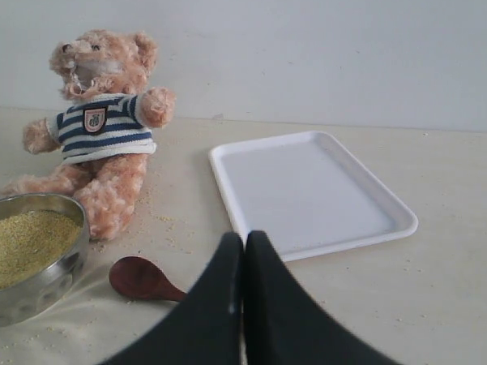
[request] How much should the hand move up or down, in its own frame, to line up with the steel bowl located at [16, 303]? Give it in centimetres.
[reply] down: 14.6
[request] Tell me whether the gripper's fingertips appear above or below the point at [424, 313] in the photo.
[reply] above
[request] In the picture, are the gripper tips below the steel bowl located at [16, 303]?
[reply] no
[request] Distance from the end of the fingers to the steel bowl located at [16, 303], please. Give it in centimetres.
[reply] 27.4
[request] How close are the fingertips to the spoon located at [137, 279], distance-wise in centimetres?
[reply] 28.7
